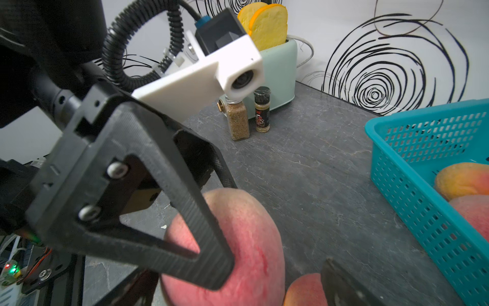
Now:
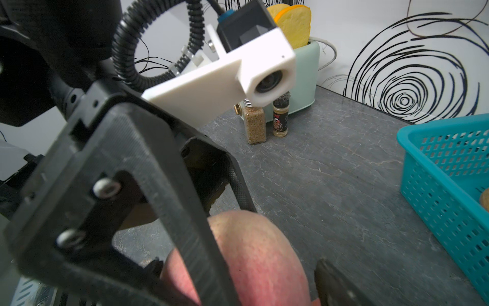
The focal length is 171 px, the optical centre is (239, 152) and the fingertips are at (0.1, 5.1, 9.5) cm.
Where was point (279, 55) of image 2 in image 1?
[248, 58]
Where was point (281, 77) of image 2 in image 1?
[252, 76]
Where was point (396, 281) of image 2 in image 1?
[366, 258]
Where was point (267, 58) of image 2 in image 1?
[239, 60]
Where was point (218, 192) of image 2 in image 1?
[204, 179]
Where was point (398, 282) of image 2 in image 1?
[368, 258]
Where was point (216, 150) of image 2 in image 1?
[201, 141]
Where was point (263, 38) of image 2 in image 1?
[235, 43]
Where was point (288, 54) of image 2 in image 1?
[256, 57]
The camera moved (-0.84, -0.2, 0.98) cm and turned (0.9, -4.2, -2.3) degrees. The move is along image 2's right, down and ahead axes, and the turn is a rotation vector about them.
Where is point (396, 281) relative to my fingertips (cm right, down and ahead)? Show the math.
In image 1: (366, 258)
Lens distortion: small
With the camera's turn undone = (366, 258) rotated by (-0.9, 4.2, 2.3) degrees = (383, 274)
Parallax in x = 383 - 396 = -13 px
Pixels from centre = 383 - 239 = 144 px
Depth = (focal length * move right - pixels from centre * move ahead) / parallax = (171 * (-0.84) - 144 * 0.98) / (-13) = (-143.64 - 141.12) / (-13) = -284.76 / (-13) = 21.9 cm
Right of the camera ~ 20.3 cm
Down from the camera ~ 15.5 cm
From the fingertips = (right, down, depth) - fingertips = (20.3, 15.5, 21.9) - (0.1, 5.1, 9.5) = (20.2, 10.4, 12.4) cm
Would the fingertips close on that exact spot? no
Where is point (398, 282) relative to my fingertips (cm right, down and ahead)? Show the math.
In image 1: (368, 258)
Lens distortion: small, but non-square pixels can throw off triangulation
Estimated depth ~ 22.0 cm
Right of the camera ~ 20.7 cm
Down from the camera ~ 15.7 cm
From the fingertips = (right, down, depth) - fingertips = (20.7, 15.7, 22.0) - (0.1, 5.1, 9.5) = (20.6, 10.6, 12.5) cm
Would the fingertips close on that exact spot? no
